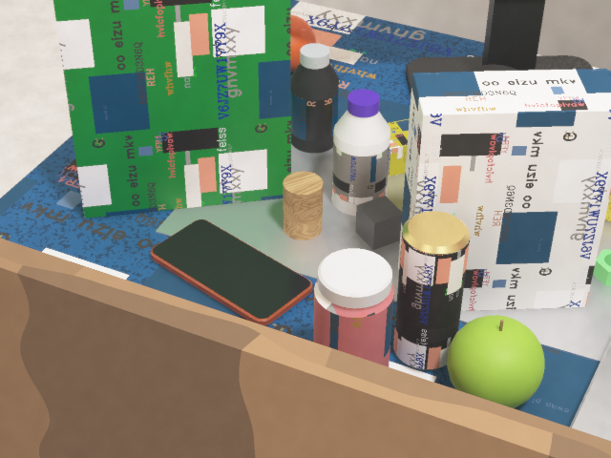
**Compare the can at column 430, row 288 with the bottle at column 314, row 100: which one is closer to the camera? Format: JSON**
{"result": "can"}

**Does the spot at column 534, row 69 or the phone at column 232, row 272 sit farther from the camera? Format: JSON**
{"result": "spot at column 534, row 69"}

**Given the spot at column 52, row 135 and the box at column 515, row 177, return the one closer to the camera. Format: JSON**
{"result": "box at column 515, row 177"}

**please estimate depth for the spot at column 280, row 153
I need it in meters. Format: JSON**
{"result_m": 1.103}

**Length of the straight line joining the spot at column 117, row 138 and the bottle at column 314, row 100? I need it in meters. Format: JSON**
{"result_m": 0.215}

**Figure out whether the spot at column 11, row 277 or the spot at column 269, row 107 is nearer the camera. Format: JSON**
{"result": "spot at column 11, row 277"}

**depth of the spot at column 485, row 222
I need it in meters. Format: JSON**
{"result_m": 0.947}

